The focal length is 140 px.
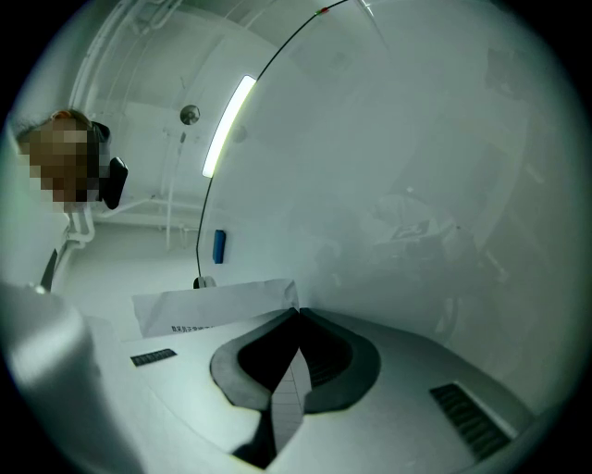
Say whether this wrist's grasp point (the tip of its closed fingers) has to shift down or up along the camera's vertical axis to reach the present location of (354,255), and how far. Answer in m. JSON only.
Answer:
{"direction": "up", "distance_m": 0.038}

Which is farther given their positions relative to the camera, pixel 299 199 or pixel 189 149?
pixel 189 149

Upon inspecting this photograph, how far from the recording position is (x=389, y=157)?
0.076 meters

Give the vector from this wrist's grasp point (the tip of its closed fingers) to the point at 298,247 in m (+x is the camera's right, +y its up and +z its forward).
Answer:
(0.008, 0.041, 0.023)

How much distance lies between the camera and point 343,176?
10.1cm

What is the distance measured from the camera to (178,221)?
6.108 ft

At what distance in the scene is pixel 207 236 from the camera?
44.6cm

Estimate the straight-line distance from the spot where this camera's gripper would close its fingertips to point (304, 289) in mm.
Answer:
19

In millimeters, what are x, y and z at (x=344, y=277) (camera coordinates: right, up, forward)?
(34, -31, 95)

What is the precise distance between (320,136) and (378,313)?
0.515 ft

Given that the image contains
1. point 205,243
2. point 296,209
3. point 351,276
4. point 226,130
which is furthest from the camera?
point 226,130

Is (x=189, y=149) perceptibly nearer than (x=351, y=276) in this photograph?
No

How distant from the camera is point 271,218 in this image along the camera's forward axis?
0.164 metres

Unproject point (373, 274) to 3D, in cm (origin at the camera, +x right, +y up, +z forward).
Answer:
(4.9, -2.5, 8.1)

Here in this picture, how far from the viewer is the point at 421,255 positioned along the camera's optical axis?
62 mm

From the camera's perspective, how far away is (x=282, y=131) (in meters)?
0.167

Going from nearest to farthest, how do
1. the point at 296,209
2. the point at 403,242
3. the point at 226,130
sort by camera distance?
the point at 403,242, the point at 296,209, the point at 226,130

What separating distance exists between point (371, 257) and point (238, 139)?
0.414m

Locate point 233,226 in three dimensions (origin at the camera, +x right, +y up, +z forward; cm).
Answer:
(-12.2, 1.7, 25.2)

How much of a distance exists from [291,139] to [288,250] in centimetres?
13.4

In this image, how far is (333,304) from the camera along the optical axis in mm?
99

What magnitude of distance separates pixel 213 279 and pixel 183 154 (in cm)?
213.3

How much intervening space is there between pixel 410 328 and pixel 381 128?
5.42 inches

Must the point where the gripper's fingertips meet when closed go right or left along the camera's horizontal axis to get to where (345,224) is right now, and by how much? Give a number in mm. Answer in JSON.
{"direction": "right", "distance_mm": 42}

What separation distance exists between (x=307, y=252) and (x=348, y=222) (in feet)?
0.145

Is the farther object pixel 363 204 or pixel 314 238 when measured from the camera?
pixel 314 238

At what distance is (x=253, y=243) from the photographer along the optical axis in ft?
0.620
